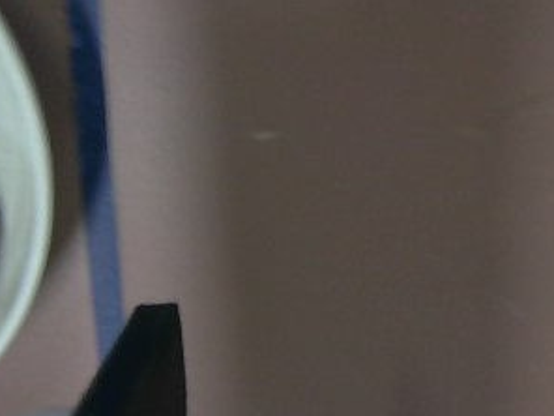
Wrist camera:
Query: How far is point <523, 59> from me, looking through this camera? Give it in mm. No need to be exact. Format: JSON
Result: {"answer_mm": 237}
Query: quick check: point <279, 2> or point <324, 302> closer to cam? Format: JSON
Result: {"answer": "point <279, 2>"}
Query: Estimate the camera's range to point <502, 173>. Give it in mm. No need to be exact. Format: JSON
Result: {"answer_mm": 254}
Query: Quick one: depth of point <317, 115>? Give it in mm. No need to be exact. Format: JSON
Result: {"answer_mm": 252}
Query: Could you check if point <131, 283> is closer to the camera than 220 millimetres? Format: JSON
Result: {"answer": false}
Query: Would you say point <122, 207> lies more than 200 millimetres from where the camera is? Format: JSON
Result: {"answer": true}
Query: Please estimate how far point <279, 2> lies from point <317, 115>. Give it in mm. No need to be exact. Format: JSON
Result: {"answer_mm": 34}
